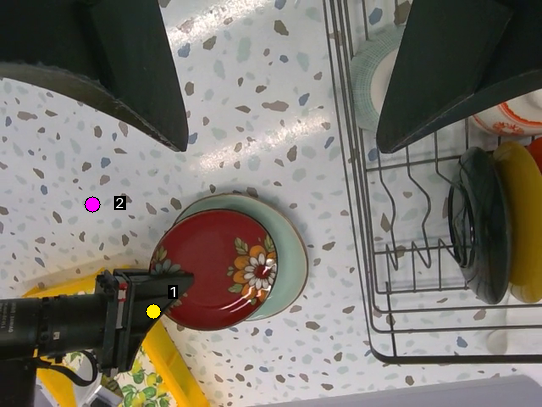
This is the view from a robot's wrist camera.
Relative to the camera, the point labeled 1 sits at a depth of 37.7 cm.
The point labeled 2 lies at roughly 48.4 cm from the camera.
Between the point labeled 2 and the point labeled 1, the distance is 20.5 cm.
